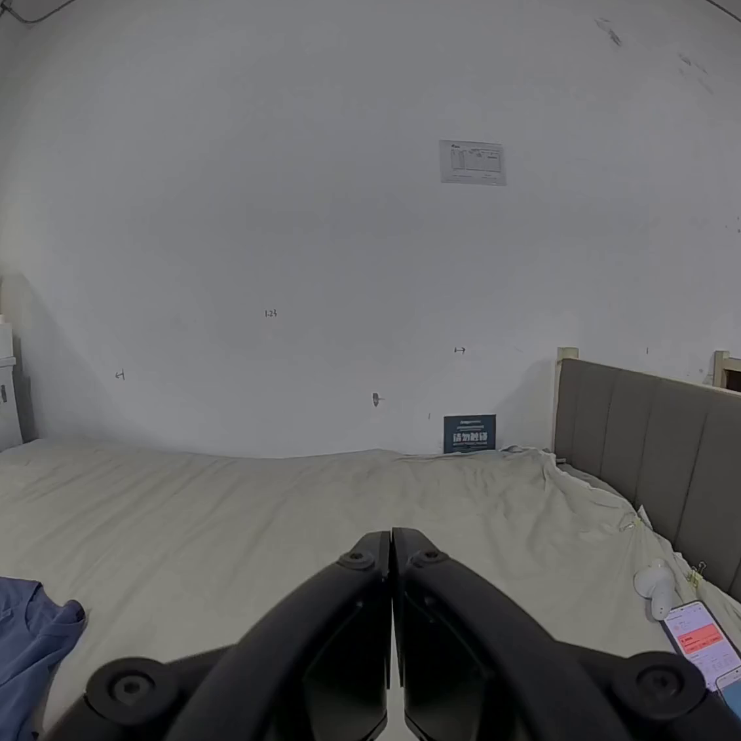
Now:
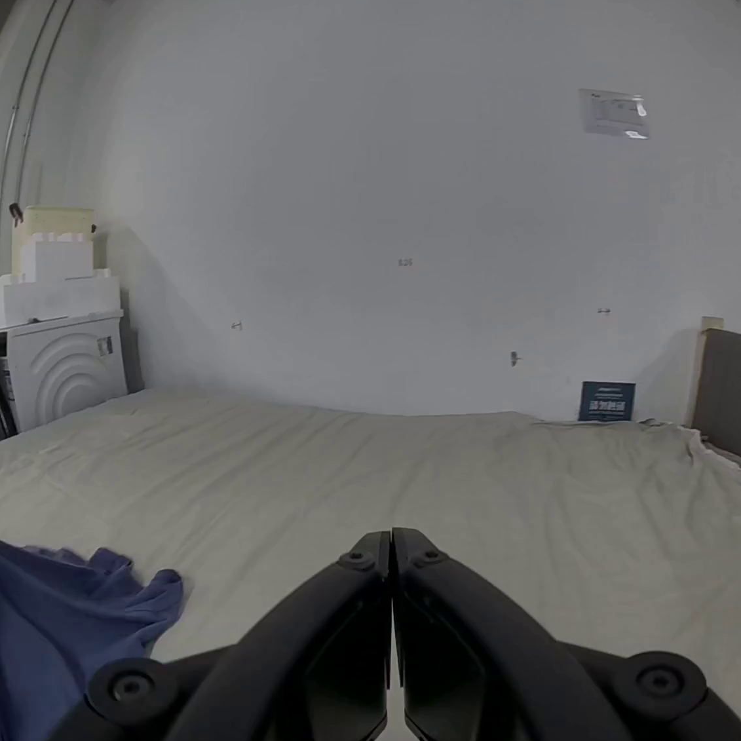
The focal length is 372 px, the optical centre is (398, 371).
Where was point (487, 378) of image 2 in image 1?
[352, 418]
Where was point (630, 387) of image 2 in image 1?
[491, 418]
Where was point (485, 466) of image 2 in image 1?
[341, 503]
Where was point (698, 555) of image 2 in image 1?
[535, 572]
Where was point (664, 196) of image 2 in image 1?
[519, 238]
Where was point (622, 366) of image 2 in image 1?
[482, 399]
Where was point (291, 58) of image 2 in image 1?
[179, 108]
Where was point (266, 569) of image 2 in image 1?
[142, 602]
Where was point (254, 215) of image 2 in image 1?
[135, 266]
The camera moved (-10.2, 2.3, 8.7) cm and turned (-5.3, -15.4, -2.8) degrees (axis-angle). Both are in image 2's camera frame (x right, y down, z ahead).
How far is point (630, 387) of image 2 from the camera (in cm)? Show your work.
Match in image 1: (491, 418)
Lens distortion: too large to triangulate
Depth by eye ≈ 101.0 cm
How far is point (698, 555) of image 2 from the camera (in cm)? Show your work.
Match in image 1: (535, 572)
Lens distortion: too large to triangulate
Depth by eye ≈ 39.0 cm
